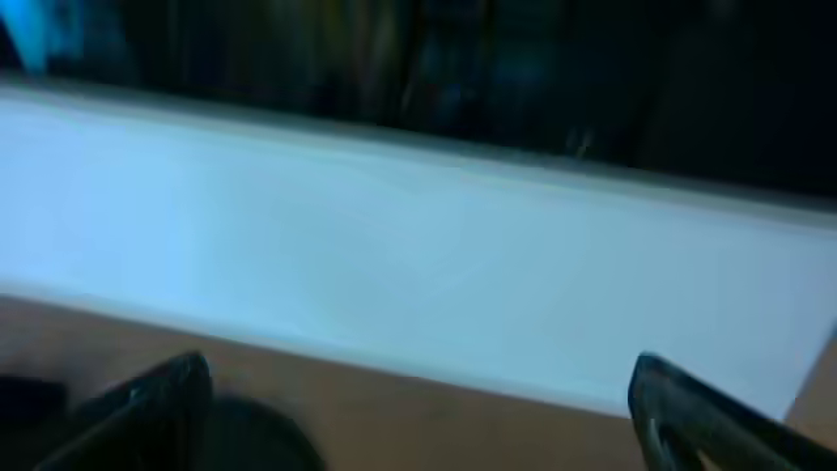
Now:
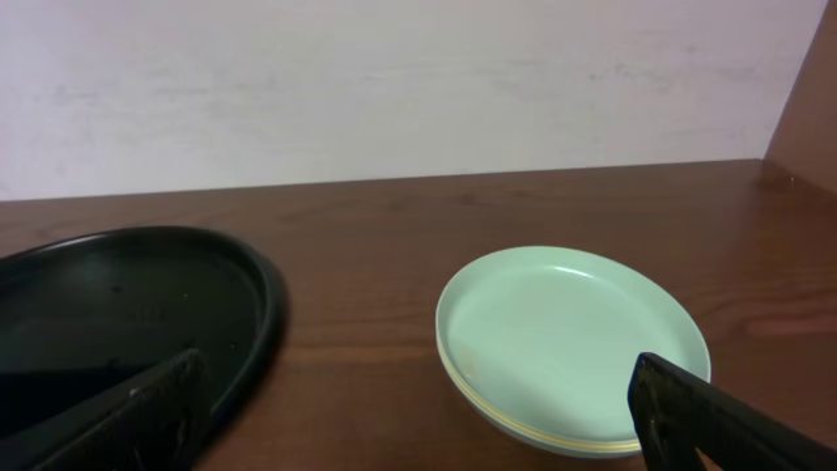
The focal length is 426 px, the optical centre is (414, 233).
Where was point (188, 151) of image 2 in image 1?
[282, 320]
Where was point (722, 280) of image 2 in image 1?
out of view
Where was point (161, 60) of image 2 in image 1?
[285, 258]
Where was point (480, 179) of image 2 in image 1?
[509, 401]
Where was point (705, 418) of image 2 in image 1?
on the gripper
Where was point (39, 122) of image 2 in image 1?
[183, 276]
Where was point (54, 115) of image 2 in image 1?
[195, 274]
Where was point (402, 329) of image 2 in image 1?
out of view
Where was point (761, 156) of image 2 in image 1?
hidden
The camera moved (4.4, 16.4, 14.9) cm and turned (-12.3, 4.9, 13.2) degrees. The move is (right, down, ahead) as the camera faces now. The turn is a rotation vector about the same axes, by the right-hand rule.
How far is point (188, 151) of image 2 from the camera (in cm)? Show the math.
Match in image 1: (282, 320)
Lens distortion: small
Without the rotation = (282, 320) rotated by (12.3, -4.9, -13.2) degrees = (259, 261)
Parallax in y = 261 - 151 = 110 px
Pixels from centre = 261 - 233 = 28 px
Depth = (focal length * move down - pixels from centre * move ahead) / parallax = (426 * 16.4 - 28 * 14.9) / 110 = (6986.4 - 417.2) / 110 = 6569.2 / 110 = 59.7 cm
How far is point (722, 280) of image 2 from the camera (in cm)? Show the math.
Match in image 1: out of view, so can't triangulate
Depth by eye: about 38.9 cm
